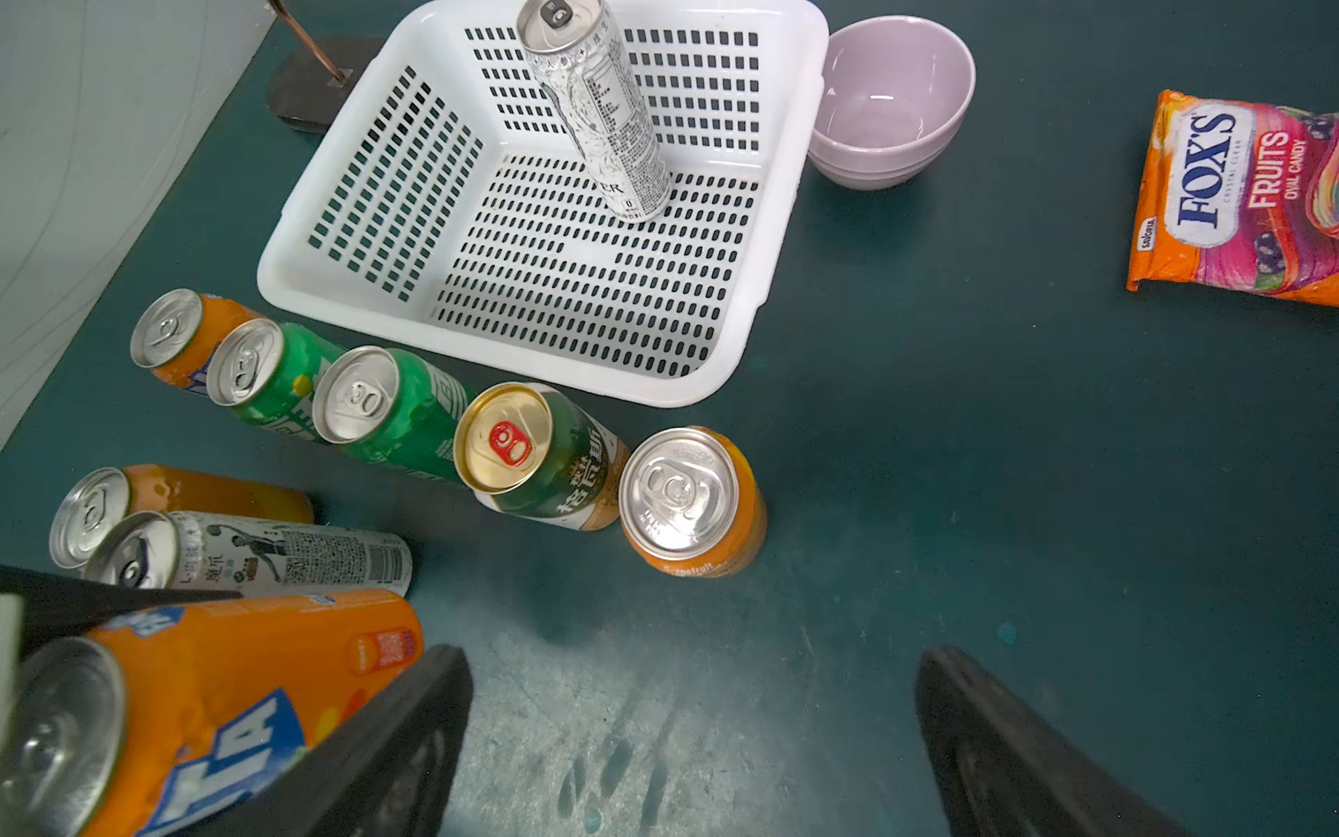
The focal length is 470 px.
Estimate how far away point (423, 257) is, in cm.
42.7
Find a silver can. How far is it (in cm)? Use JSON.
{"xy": [569, 30], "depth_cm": 26.9}
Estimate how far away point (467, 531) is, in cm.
35.3
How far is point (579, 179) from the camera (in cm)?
43.8
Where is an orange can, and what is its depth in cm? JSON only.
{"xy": [690, 498], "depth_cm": 20.7}
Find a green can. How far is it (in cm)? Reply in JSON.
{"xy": [388, 405], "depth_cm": 26.0}
